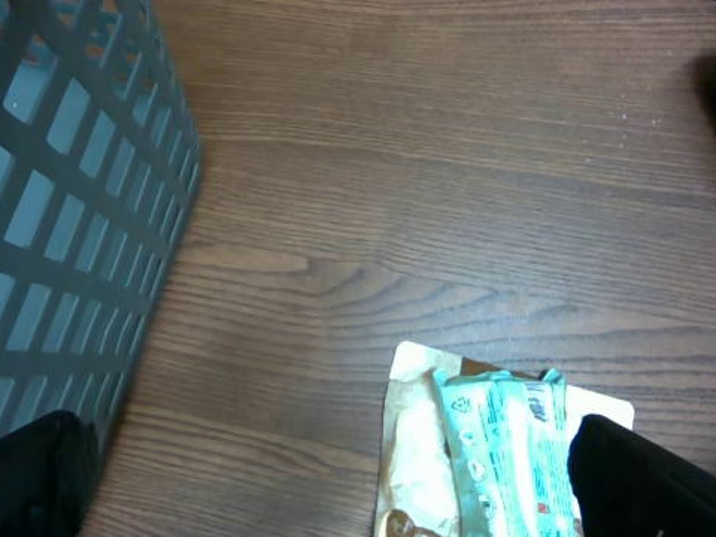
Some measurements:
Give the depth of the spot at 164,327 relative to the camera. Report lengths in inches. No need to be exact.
13 inches

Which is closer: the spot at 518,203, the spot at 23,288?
The spot at 23,288

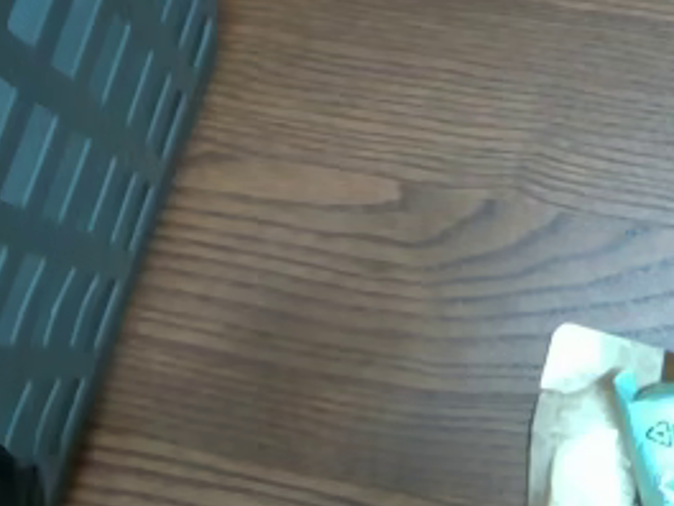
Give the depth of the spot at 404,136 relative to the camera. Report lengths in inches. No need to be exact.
14 inches

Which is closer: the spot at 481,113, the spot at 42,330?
The spot at 42,330

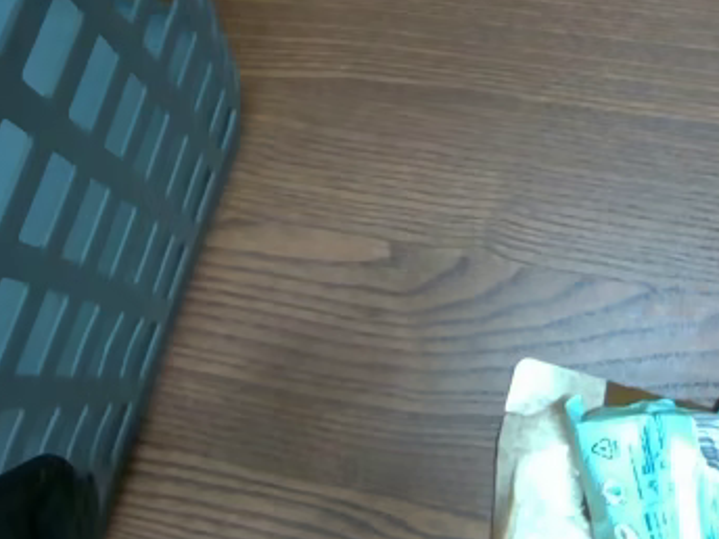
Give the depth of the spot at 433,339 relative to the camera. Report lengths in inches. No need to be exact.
13 inches

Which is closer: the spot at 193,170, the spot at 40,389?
The spot at 40,389

